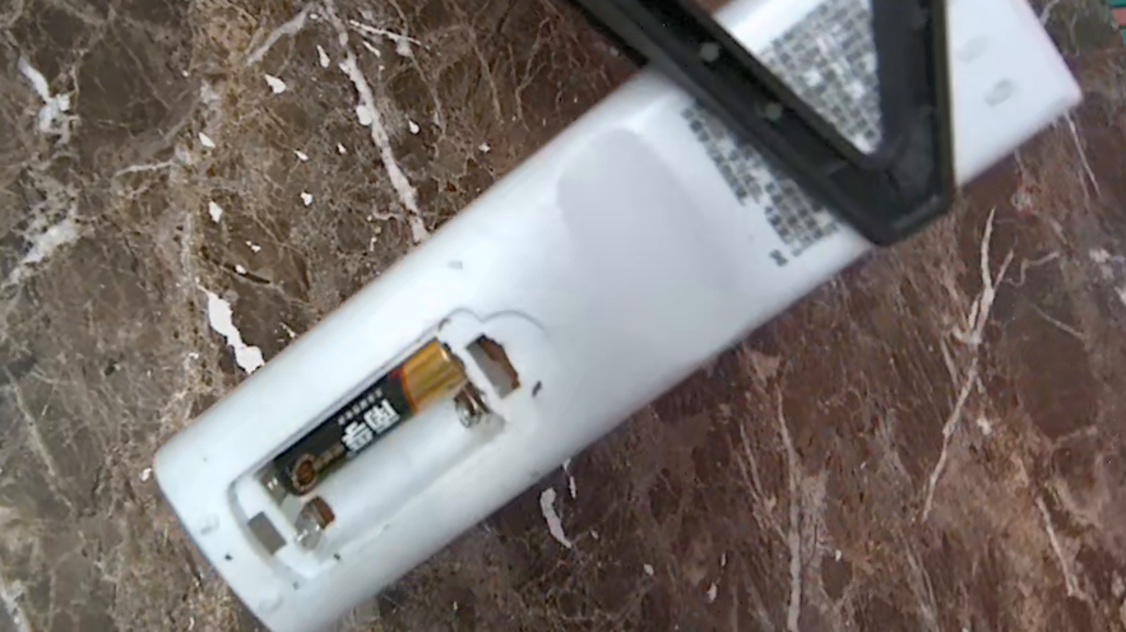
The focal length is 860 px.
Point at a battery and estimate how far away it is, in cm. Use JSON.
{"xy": [422, 376], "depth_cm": 15.9}
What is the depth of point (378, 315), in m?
0.158
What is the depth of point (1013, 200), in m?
0.470
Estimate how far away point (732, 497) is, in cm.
35.5
